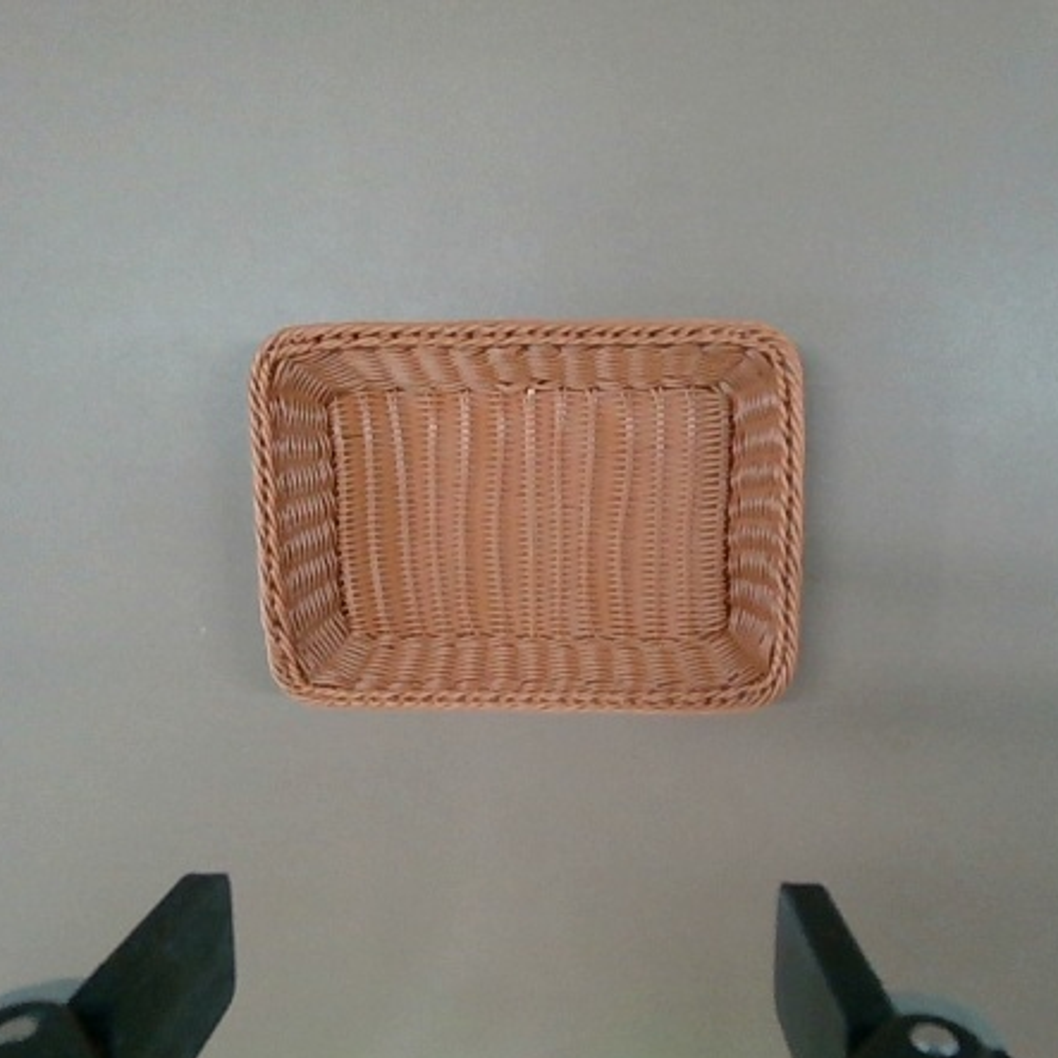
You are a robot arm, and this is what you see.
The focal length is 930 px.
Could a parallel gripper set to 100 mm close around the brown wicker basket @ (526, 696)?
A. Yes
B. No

B.

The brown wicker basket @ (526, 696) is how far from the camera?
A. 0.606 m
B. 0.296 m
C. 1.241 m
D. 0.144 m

A.

